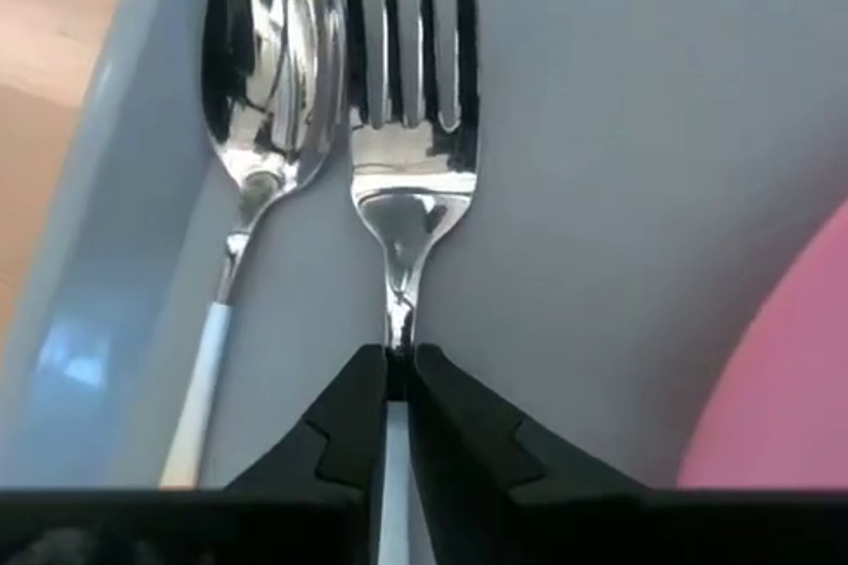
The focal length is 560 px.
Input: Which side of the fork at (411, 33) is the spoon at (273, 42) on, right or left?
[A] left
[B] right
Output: [A] left
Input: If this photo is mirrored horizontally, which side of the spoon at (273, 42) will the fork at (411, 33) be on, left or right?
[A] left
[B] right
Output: [A] left
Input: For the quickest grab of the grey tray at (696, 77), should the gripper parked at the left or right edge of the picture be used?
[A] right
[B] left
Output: [A] right
